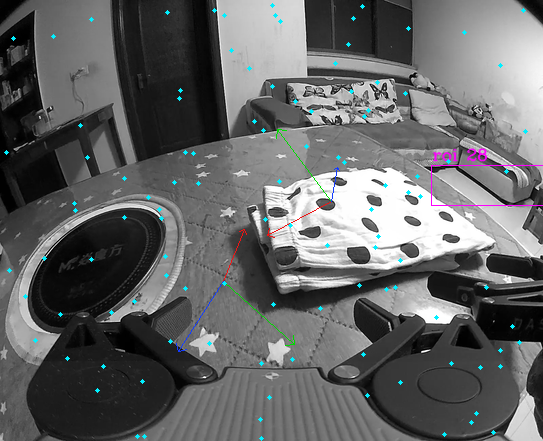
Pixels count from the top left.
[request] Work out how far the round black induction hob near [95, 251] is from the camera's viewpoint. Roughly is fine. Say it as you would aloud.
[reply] Twenty-eight centimetres.
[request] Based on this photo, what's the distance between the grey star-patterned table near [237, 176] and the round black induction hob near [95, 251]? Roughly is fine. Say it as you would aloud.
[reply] Twenty-five centimetres.
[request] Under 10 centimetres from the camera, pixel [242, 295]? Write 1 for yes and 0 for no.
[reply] 0
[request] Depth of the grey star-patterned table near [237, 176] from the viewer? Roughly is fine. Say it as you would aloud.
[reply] Forty-one centimetres.
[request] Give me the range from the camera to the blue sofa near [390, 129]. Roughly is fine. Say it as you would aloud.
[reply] One hundred eighty-one centimetres.
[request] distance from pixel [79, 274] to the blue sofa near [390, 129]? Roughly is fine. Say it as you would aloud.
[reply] Two hundred twenty centimetres.
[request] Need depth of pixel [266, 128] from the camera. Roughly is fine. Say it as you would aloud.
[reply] One hundred fifty-two centimetres.
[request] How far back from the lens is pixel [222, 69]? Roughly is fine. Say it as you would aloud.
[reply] One hundred seventy-one centimetres.
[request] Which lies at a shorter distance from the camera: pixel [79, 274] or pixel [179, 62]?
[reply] Pixel [79, 274].
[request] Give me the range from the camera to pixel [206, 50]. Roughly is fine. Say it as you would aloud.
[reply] One hundred sixty-eight centimetres.
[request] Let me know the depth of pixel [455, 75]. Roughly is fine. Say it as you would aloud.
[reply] Two hundred three centimetres.
